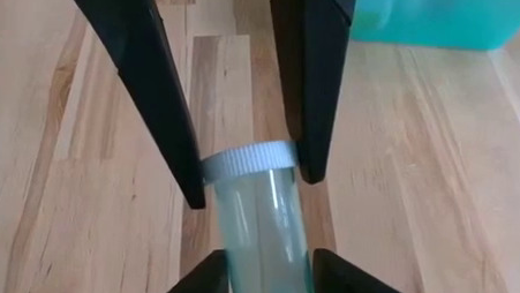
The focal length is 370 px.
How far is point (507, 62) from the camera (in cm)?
26.5
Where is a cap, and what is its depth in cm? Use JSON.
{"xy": [250, 163], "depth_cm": 9.4}
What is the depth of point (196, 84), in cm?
26.1
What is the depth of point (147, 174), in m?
0.228
